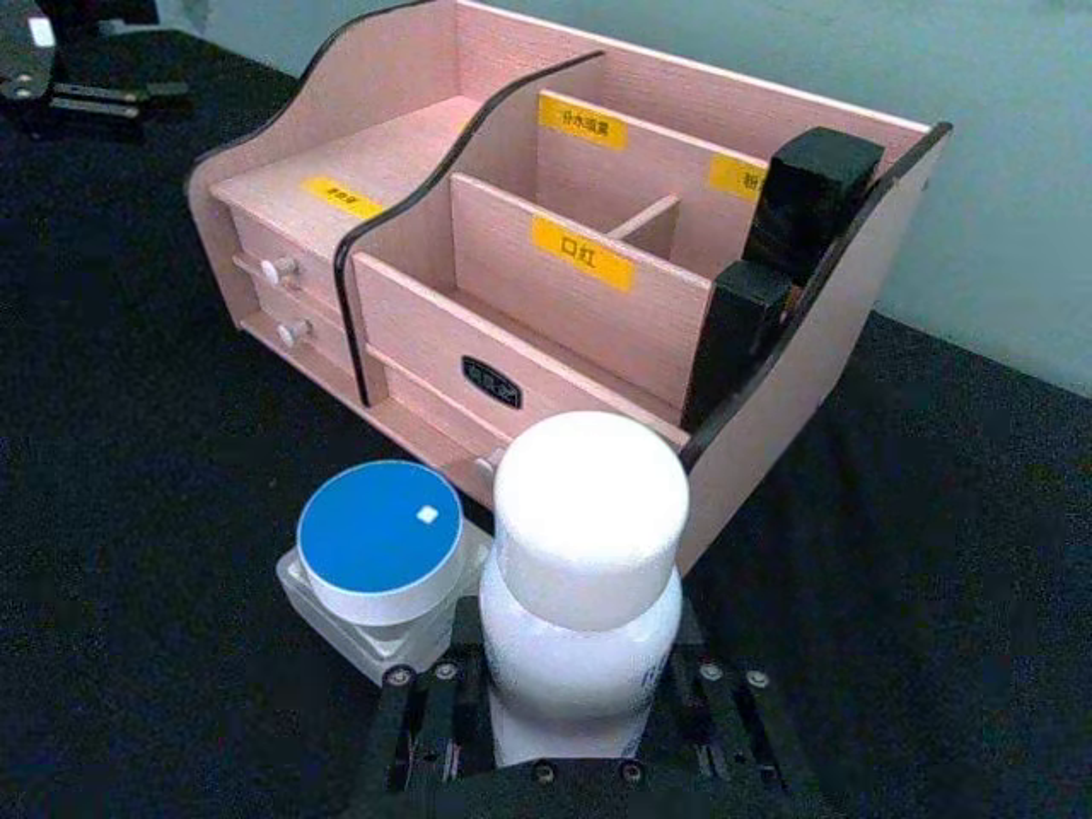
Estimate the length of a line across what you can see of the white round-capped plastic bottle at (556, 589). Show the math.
True size ≈ 4.0 cm
Opposite edges: (482, 584), (681, 598)
Apparent size = sqrt((681 - 482)^2 + (598 - 584)^2) = 199 px
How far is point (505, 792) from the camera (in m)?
0.100
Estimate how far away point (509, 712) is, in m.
0.149
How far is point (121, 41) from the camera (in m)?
0.728
